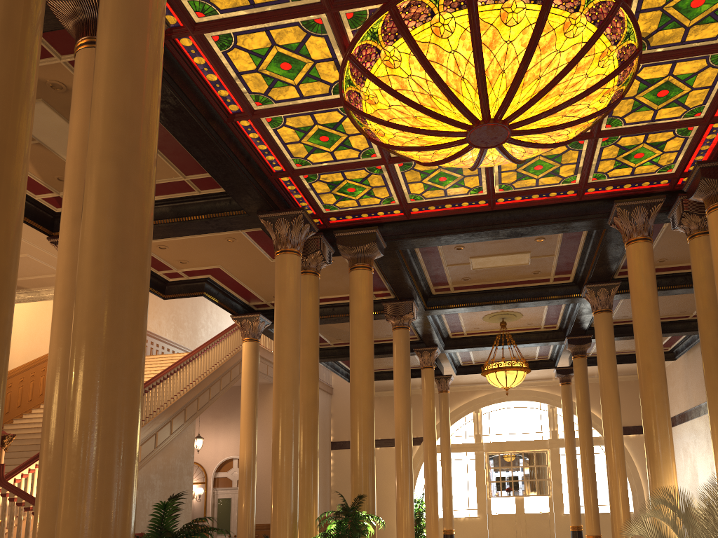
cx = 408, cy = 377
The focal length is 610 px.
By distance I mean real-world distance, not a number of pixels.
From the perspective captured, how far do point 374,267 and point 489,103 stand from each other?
564 centimetres

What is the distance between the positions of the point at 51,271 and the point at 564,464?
18489mm

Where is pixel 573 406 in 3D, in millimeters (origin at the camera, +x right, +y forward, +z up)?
(6482, 23617, -1130)

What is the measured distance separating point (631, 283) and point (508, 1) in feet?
14.6

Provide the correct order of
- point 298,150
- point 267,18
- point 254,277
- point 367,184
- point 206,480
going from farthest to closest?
point 206,480
point 254,277
point 367,184
point 298,150
point 267,18

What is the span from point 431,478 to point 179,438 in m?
6.21

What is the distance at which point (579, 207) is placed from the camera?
889cm

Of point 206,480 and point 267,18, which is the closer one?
point 267,18

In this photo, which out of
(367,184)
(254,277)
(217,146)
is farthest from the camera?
(254,277)

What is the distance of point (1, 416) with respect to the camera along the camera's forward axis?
130 inches

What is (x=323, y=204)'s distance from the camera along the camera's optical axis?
8.70 meters

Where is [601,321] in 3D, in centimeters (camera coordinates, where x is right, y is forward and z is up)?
(369, 1159, 106)

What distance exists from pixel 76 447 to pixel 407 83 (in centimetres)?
437

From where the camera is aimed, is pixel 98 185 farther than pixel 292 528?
No

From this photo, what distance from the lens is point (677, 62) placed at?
6.05m

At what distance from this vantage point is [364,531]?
772 centimetres

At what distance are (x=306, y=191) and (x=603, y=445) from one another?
1834cm

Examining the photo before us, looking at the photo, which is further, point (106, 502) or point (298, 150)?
point (298, 150)

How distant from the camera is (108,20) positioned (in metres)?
3.36

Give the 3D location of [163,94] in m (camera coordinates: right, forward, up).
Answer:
(-2.36, 5.81, 2.70)

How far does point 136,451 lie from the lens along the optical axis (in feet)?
10.1

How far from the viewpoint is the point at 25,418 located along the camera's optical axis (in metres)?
13.8

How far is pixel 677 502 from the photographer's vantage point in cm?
719
